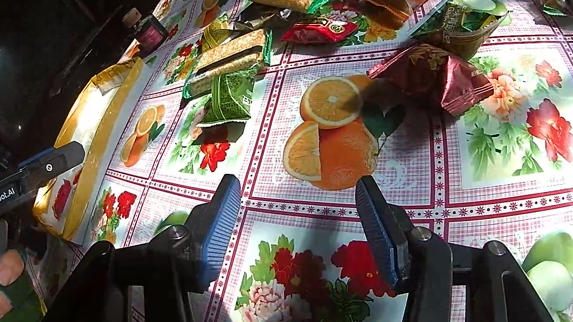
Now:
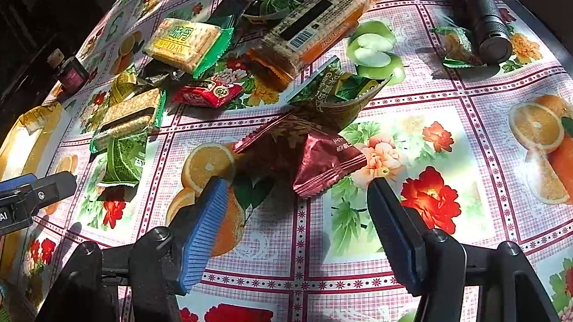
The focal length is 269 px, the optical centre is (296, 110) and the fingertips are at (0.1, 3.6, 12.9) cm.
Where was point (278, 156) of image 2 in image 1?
[416, 80]
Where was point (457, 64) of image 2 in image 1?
[554, 11]
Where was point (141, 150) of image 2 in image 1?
[248, 88]
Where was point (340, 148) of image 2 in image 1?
[473, 73]
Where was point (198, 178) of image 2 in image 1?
[321, 110]
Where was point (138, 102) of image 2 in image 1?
[240, 43]
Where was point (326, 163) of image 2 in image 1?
[464, 85]
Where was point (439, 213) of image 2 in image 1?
[558, 141]
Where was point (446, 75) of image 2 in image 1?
[545, 22]
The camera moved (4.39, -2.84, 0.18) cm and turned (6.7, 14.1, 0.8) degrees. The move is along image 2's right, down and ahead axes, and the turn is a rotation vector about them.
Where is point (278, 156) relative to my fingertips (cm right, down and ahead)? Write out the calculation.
Same point in image 1: (416, 80)
Lens distortion: too large to triangulate
Depth ~ 15.8 cm
Right of the camera = (x - centre x) * depth / focal length = (278 - 296) * 15.8 / 269 = -1.1 cm
Down from the camera = (y - centre y) * depth / focal length = (156 - 110) * 15.8 / 269 = 2.7 cm
Offset = (right, down, depth) - fingertips = (-1.1, 2.7, 15.8) - (0.1, 3.6, 12.9) = (-1.2, -0.9, 2.9) cm
Would closing now pinch that exact spot? no
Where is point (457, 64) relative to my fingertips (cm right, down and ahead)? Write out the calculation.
Same point in image 1: (554, 11)
Lens distortion: too large to triangulate
Depth ~ 18.8 cm
Right of the camera ~ 13.0 cm
Down from the camera ~ -3.8 cm
Offset = (right, down, depth) - fingertips = (13.0, -3.8, 18.8) - (0.1, 3.6, 12.9) = (12.9, -7.4, 5.9) cm
Would closing now pinch that exact spot? no
